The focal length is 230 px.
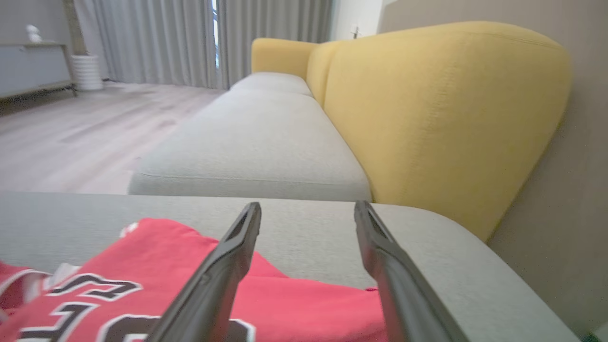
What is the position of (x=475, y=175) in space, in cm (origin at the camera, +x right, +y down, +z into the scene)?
(35.3, -2.8, 47.5)

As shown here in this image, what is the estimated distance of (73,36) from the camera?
7.422 ft

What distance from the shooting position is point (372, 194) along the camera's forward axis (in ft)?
1.97

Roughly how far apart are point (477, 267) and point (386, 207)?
0.510ft

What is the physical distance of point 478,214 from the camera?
0.53 meters

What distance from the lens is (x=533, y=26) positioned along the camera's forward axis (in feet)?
1.65

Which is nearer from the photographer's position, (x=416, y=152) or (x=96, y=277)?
(x=96, y=277)

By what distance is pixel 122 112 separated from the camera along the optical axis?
190.5 cm

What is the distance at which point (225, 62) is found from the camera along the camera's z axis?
122.72 inches

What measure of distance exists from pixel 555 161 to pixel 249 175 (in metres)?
0.63

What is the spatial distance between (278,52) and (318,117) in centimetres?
182.7

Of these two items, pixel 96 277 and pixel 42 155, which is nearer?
pixel 96 277

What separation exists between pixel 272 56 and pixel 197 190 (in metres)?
2.33

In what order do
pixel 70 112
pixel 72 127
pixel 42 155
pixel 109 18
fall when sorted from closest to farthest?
1. pixel 42 155
2. pixel 72 127
3. pixel 70 112
4. pixel 109 18

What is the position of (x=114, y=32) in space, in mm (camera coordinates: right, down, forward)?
(-2392, -1988, 2826)

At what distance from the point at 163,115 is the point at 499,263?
230.3 centimetres

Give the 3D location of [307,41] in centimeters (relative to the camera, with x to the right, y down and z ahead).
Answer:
(4.6, -195.7, 305.6)

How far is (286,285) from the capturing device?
197 millimetres

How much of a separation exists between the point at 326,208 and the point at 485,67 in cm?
35.8

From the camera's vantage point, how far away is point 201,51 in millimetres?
3030

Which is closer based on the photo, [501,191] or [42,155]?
[501,191]

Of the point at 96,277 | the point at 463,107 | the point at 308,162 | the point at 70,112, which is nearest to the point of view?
the point at 96,277

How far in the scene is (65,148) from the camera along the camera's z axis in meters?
1.26
